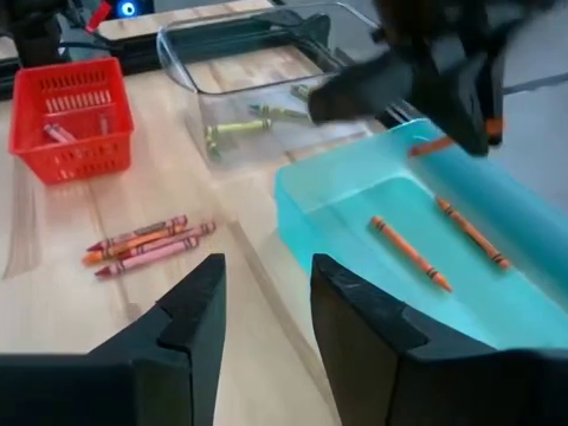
Operator: what sideways move puts the gripper in line with the red basket seen at (75,118)? Roughly is fine. Say it as you would aloud.
Robot: Left twenty-one centimetres
Operator: distance from camera to the red basket seen at (75,118)? Roughly is fine. Say it as you would aloud.
Robot: Forty-six centimetres
